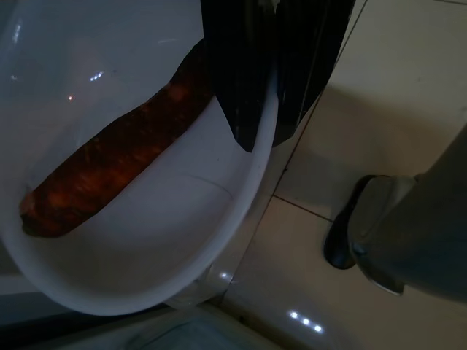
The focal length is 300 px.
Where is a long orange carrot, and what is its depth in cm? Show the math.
Position in the image: (109, 168)
Endpoints: (106, 126), (144, 169)
Apparent size = √((144 - 106)² + (169 - 126)²) = 57 px
Real size ≈ 2.2 cm
Distance from the camera = focal length × real size / apparent size = 300 × 2.2 / 57 = 11.6 cm
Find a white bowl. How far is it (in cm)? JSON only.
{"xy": [146, 255], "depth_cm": 11.4}
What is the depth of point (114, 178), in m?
0.118
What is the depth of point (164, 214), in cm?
12.2
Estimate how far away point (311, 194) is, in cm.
61.0
